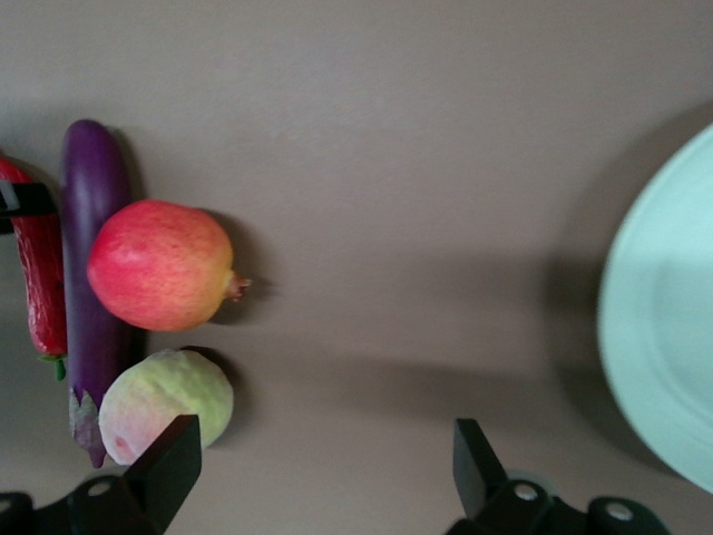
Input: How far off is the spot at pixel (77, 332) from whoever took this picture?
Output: 0.278 meters.
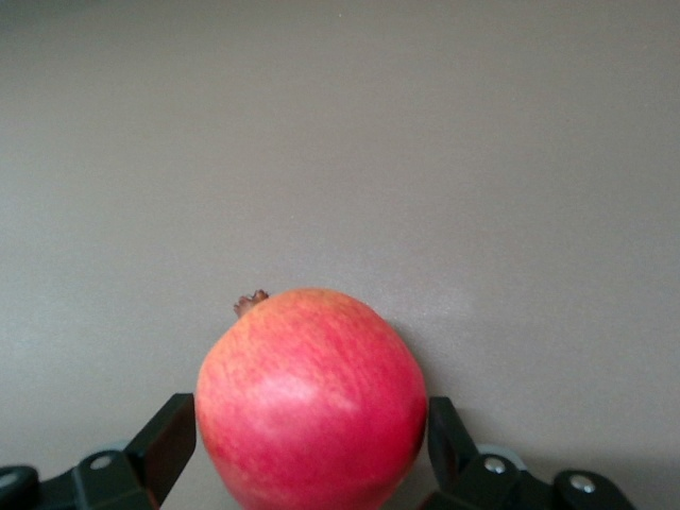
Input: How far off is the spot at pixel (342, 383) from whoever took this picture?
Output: 0.122 meters.
